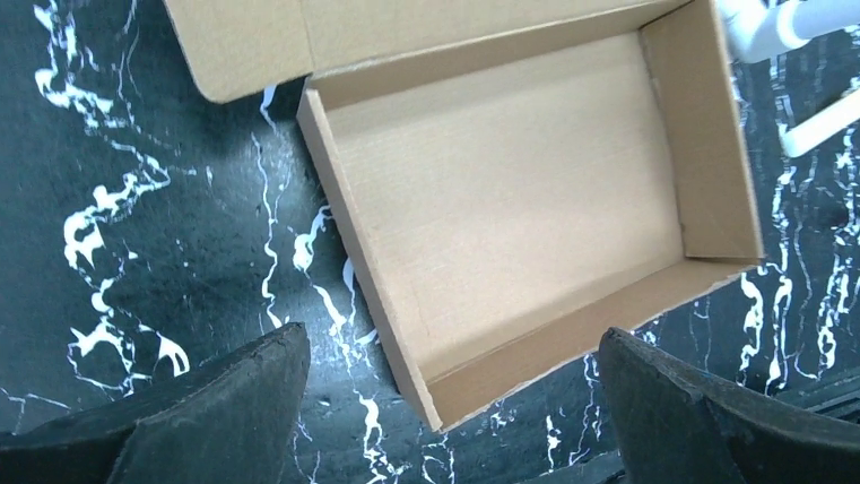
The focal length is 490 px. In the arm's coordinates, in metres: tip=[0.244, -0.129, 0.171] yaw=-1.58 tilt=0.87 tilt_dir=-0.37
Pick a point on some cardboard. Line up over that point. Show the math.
Cardboard: at (520, 124)
Where the gripper would land: (368, 292)
Gap right in the image ≈ 0.111 m
Gap up in the image ≈ 0.104 m
Image right, in the arm's axes = (cos(yaw), sin(yaw)) = (cos(-1.58), sin(-1.58)) = (-0.009, -1.000)
Image up, in the arm's axes = (-sin(yaw), cos(yaw)) = (1.000, -0.009)
Move = gap right × image right + gap up × image up = 0.111 × (-0.009, -1.000) + 0.104 × (1.000, -0.009) = (0.103, -0.112) m
Target = tip + move = (0.244, -0.129) + (0.103, -0.112) = (0.347, -0.241) m
Length of the move = √(0.103² + (-0.112)²) = 0.152 m
Lined up to begin with (within 0.02 m)? 0.152 ≥ 0.02, so no
